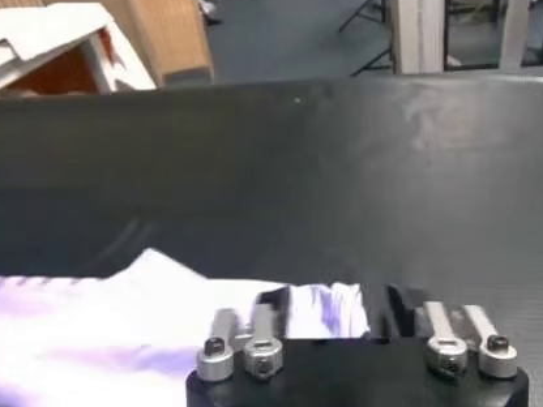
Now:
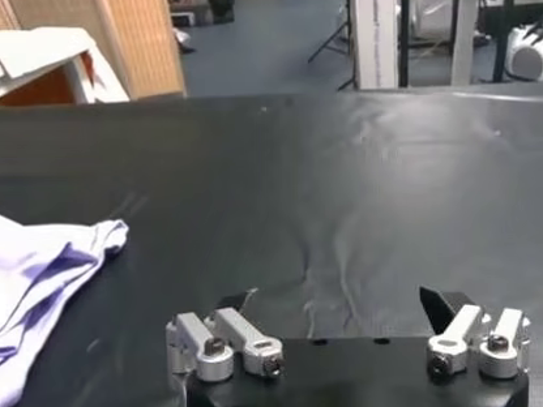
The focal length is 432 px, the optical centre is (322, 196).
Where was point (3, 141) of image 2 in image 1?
out of view
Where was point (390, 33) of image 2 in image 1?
[436, 1]
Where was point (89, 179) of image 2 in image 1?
[89, 195]
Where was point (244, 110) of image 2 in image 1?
[278, 100]
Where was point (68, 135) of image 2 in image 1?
[71, 133]
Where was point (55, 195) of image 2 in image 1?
[48, 217]
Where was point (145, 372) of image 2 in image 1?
out of view
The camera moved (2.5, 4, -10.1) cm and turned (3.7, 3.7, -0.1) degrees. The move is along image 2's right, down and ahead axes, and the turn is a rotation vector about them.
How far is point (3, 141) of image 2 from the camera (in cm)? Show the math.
Same point in image 1: out of view, so can't triangulate
Estimated depth ~ 55.7 cm
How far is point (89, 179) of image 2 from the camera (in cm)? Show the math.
Same point in image 1: (89, 195)
Lens distortion: small
Without the rotation = (89, 195) rotated by (-3.7, -3.7, 0.1) degrees = (51, 223)
Parallax in y = 223 - 179 = 44 px
Pixels from centre = 223 - 196 = 27 px
Depth = (focal length * move down - pixels from centre * move ahead) / parallax = (432 * 4 - 27 * (-10.1)) / 44 = (1728 - (-272.7)) / 44 = 2000.7 / 44 = 45.5 cm
